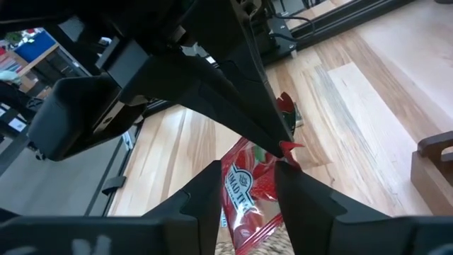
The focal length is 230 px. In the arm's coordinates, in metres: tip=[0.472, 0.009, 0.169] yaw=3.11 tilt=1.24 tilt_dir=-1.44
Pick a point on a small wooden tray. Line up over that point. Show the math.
Small wooden tray: pixel (432, 172)
Where the gripper would land: below the picture
Error right in the picture ≈ 0.116 m
Error up in the picture ≈ 0.051 m
Picture right, in the arm's axes = (cos(yaw), sin(yaw)) = (cos(3.11), sin(3.11)) = (-1.000, 0.032)
Picture up, in the arm's axes = (-sin(yaw), cos(yaw)) = (-0.032, -1.000)
Move = error right × picture right + error up × picture up = 0.116 × (-1.000, 0.032) + 0.051 × (-0.032, -1.000) = (-0.118, -0.047) m
Goal = tip + move = (0.472, 0.009) + (-0.118, -0.047) = (0.354, -0.038) m
Distance to move = √((-0.118)² + (-0.047)²) = 0.127 m
Already lined up (within 0.02 m)? 0.127 ≥ 0.02, so no
